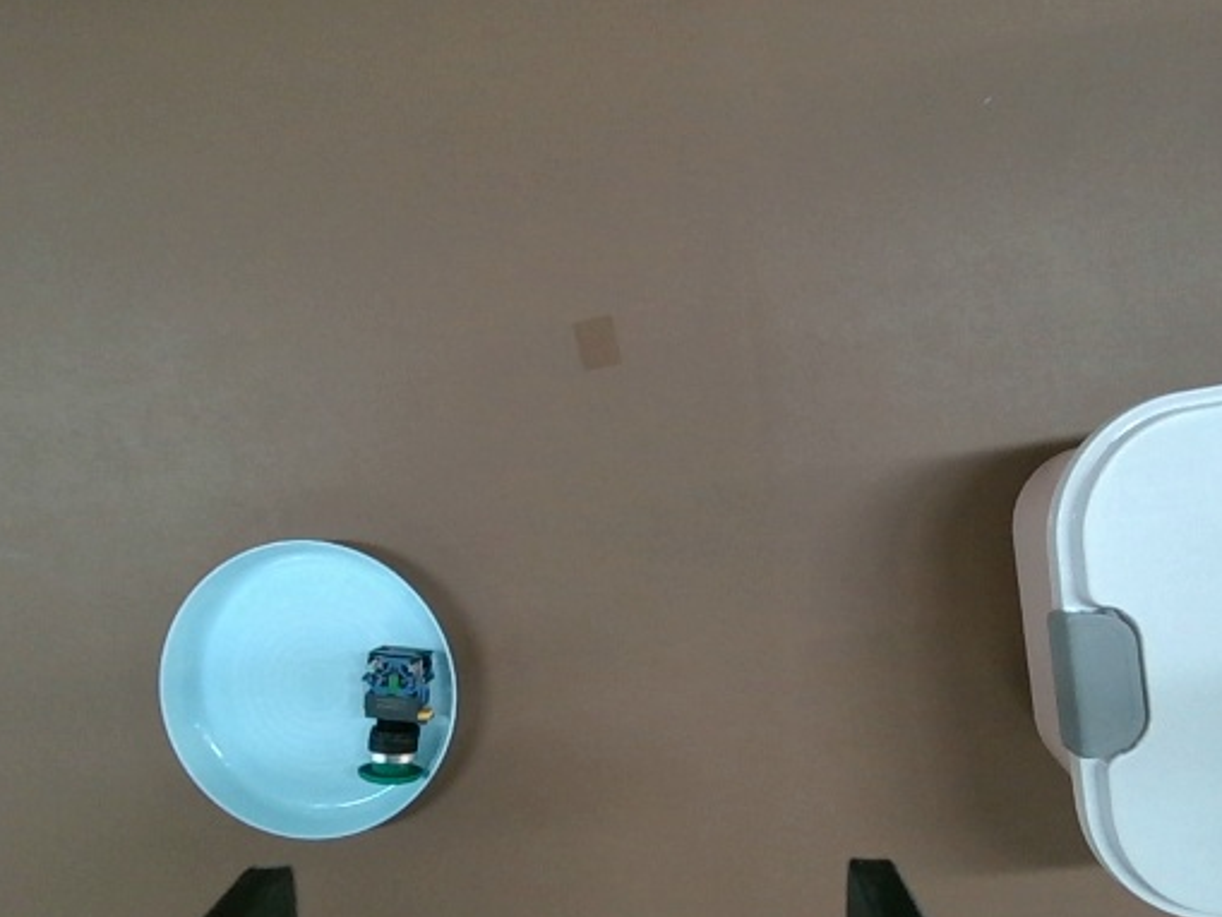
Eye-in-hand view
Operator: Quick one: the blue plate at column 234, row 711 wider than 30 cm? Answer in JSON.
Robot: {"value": false}
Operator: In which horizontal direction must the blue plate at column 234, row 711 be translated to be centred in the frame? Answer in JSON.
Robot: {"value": "right"}
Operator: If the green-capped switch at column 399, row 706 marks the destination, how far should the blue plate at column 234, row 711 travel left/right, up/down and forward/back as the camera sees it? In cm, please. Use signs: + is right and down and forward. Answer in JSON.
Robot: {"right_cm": 11.4, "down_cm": -1.0, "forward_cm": -3.6}
